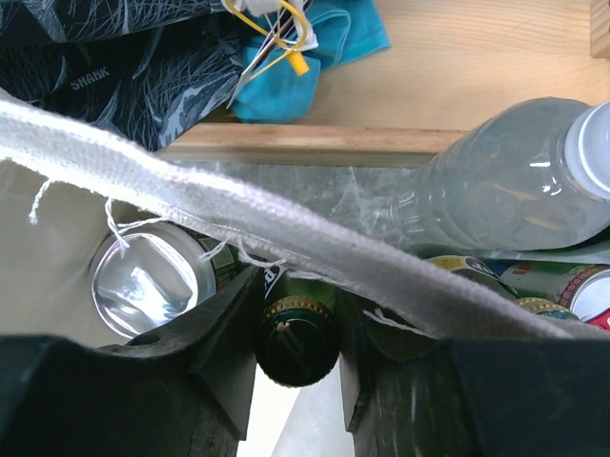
If someone pokes the right side of the green bottle at 297,343 from the camera's perspective, does it slide closer or farther with respect to the can at 143,288?
closer
If a vertical line is drawn on the image halfway between the can at 143,288 and the green bottle at 297,343, is the green bottle at 297,343 to its left or right?
right
